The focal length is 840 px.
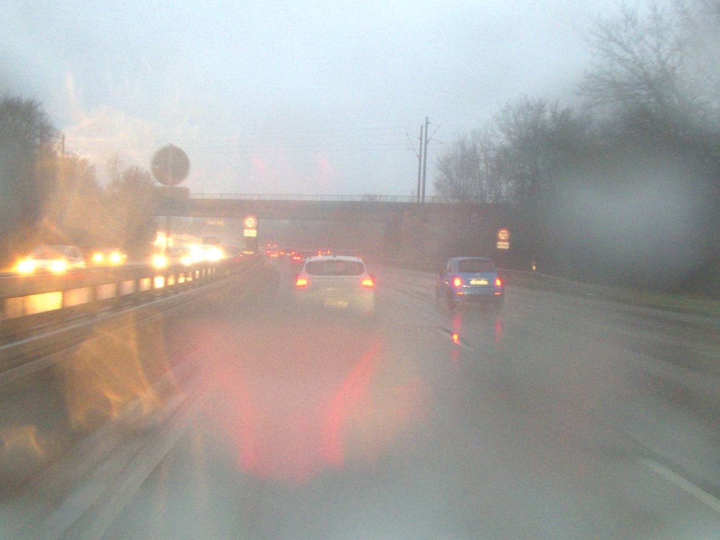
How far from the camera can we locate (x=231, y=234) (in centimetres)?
4996

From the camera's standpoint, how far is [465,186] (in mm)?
50558

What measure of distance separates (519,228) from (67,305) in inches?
1683

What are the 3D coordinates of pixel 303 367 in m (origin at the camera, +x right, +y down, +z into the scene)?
(-1.08, 1.77, 16.13)

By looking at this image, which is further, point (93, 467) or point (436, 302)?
point (436, 302)

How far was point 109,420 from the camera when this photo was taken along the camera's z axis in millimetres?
7401

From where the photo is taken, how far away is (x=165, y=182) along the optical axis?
53.4ft

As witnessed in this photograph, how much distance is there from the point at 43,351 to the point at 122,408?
2.93 feet

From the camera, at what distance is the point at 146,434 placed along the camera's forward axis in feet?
24.4

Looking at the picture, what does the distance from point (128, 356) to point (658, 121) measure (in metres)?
16.6

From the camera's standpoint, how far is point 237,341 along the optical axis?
164 ft

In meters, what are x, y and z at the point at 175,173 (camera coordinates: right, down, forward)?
(-3.59, -1.77, 16.35)

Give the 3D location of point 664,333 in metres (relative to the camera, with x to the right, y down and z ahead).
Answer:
(8.25, 1.63, 22.90)

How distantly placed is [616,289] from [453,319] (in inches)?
682

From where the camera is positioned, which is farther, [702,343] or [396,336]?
[702,343]

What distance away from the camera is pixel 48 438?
6.43m

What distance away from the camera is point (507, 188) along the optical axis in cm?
5017

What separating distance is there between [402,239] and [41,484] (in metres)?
11.4

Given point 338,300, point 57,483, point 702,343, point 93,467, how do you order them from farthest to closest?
point 702,343 > point 338,300 > point 93,467 > point 57,483

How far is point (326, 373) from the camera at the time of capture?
16175mm

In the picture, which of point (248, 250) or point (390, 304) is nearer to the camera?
point (390, 304)

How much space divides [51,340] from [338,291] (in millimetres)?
8908

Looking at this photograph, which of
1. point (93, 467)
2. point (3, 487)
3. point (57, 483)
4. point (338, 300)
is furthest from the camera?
point (338, 300)
